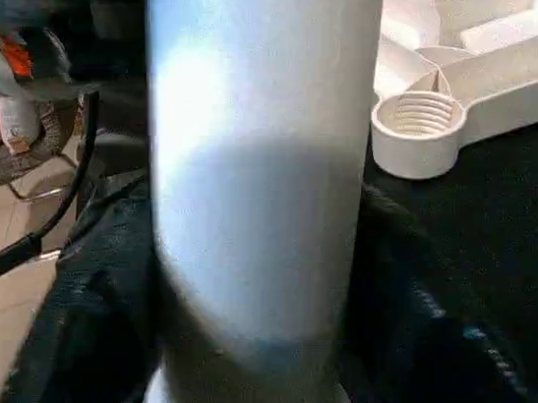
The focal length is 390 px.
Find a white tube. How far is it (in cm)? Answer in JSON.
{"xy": [266, 17], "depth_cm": 5.7}
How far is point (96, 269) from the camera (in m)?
0.067
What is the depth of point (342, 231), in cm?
7.3
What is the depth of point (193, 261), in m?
0.070
